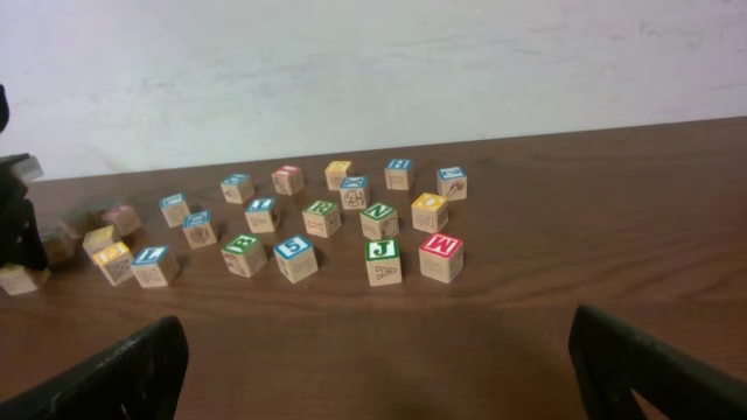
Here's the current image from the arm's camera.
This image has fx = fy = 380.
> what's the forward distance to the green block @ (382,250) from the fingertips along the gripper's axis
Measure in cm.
22.2
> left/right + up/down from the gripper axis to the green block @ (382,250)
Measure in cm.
right by 0.9, down by 10.4
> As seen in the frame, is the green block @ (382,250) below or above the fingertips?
above
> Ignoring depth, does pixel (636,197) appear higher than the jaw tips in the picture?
yes
